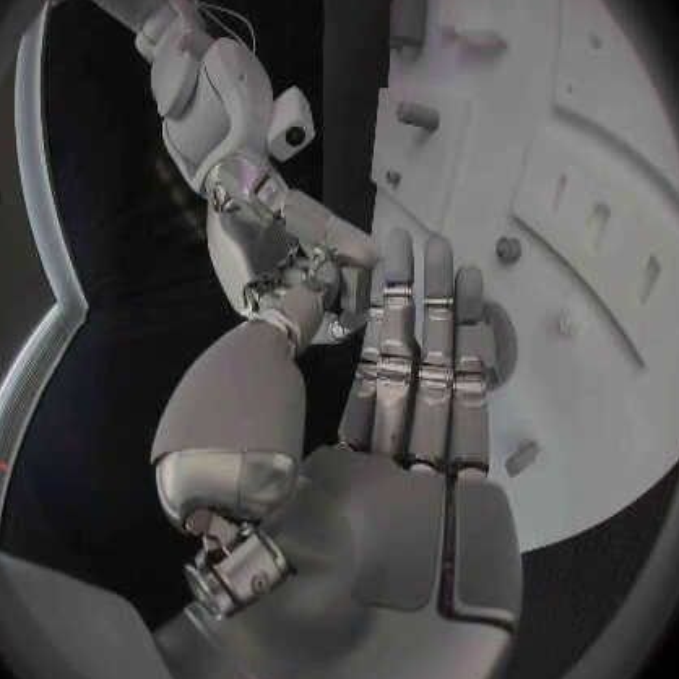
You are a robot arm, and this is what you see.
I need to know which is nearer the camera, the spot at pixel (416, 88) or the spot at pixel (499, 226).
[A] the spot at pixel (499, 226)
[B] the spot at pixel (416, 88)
[A]
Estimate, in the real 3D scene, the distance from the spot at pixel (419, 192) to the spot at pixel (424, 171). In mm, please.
18mm
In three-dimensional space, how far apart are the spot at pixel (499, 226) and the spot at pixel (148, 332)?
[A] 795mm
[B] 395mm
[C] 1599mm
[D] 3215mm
[C]
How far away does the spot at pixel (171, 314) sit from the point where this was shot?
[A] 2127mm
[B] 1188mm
[B]
